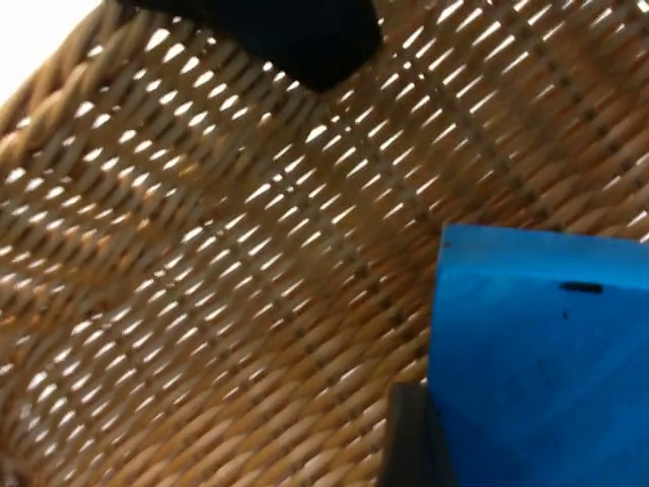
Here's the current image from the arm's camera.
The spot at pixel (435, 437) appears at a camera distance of 3.7 inches.
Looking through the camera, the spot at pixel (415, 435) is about 3.7 inches away.
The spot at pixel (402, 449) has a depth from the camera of 3.6 inches.
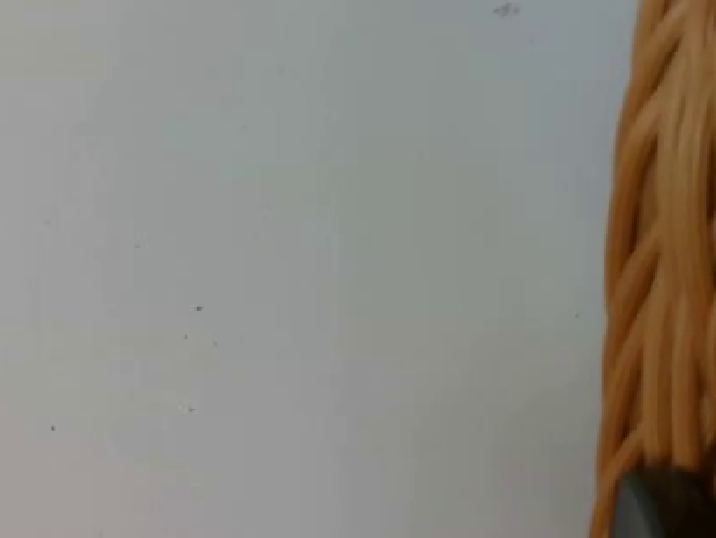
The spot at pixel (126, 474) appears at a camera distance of 8.7 inches.
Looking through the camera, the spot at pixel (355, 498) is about 9.5 inches away.
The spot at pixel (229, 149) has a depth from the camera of 8.6 inches.
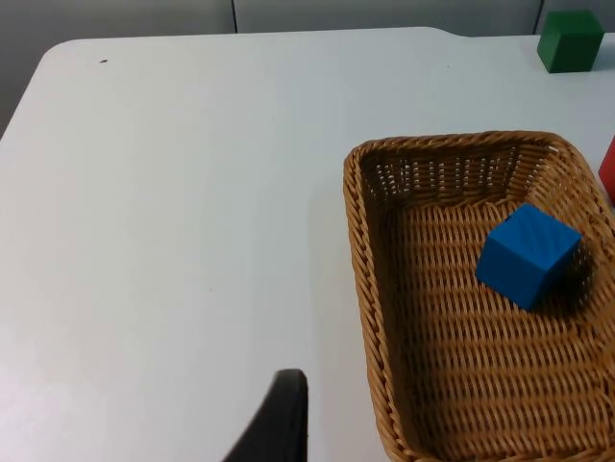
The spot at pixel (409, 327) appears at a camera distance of 17.9 inches.
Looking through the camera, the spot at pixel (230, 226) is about 21.5 inches away.
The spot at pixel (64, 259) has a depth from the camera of 20.8 inches.
